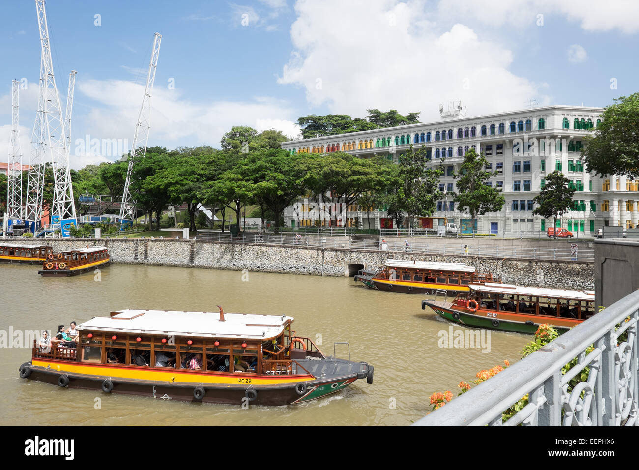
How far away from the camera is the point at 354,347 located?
17703 mm

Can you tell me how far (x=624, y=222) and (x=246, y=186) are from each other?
134 feet

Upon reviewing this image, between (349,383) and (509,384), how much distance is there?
11.6 metres

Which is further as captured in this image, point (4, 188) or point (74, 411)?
point (4, 188)

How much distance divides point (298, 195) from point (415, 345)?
112ft

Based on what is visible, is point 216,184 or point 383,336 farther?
point 216,184

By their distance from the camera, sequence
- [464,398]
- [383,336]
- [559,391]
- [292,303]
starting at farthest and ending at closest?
[292,303], [383,336], [559,391], [464,398]

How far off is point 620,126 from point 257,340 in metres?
33.0

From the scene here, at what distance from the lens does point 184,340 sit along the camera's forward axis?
12891 millimetres

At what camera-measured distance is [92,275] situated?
1511 inches

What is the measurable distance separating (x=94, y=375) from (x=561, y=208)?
4088cm

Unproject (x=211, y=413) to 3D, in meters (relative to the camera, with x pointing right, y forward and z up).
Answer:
(-3.14, 12.17, -5.18)

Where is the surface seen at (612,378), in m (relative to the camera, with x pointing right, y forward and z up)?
(2.10, 3.01, -1.03)

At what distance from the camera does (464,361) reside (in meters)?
16.2

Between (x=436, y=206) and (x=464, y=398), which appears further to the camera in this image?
(x=436, y=206)

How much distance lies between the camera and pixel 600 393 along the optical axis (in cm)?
292

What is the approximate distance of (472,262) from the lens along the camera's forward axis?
3344cm

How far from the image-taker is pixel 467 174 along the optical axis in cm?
4100

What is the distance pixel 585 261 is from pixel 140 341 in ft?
97.6

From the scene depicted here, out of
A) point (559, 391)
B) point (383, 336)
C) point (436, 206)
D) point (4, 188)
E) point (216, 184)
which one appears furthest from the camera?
point (4, 188)

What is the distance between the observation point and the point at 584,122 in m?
46.8

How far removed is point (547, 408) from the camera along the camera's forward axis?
225cm

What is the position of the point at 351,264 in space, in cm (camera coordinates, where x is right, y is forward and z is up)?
(284, 3762, -262)
